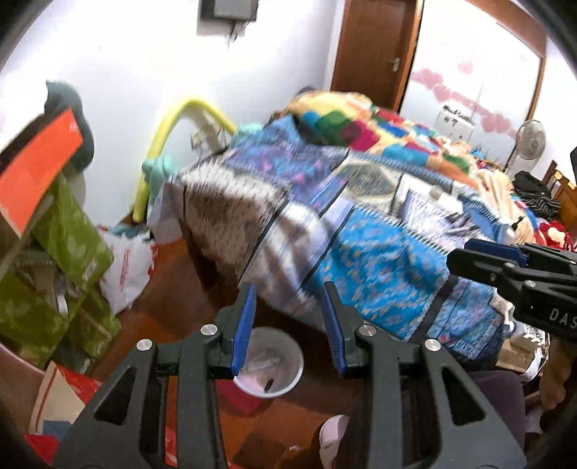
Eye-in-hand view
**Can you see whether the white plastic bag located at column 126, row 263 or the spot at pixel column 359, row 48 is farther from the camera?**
Out of the white plastic bag located at column 126, row 263 and the spot at pixel column 359, row 48, the one further from the camera is the spot at pixel column 359, row 48.

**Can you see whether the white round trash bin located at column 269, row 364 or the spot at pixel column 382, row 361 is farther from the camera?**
Out of the white round trash bin located at column 269, row 364 and the spot at pixel column 382, row 361, the one further from the camera is the white round trash bin located at column 269, row 364.

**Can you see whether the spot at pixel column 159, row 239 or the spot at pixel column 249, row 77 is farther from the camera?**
Out of the spot at pixel column 159, row 239 and the spot at pixel column 249, row 77, the one further from the camera is the spot at pixel column 249, row 77.

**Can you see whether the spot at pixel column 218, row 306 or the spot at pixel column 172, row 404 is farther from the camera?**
Out of the spot at pixel column 218, row 306 and the spot at pixel column 172, row 404, the one further from the camera is the spot at pixel column 218, row 306.

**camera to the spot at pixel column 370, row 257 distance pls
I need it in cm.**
The z-distance from the camera to the spot at pixel column 370, row 257 is 38.3 cm.

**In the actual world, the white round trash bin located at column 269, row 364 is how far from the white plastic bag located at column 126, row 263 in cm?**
Taking depth into account, the white round trash bin located at column 269, row 364 and the white plastic bag located at column 126, row 263 are 60.3 cm apart.

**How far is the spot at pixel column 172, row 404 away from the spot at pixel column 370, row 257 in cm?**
The distance of the spot at pixel column 172, row 404 from the spot at pixel column 370, row 257 is about 72.4 cm.

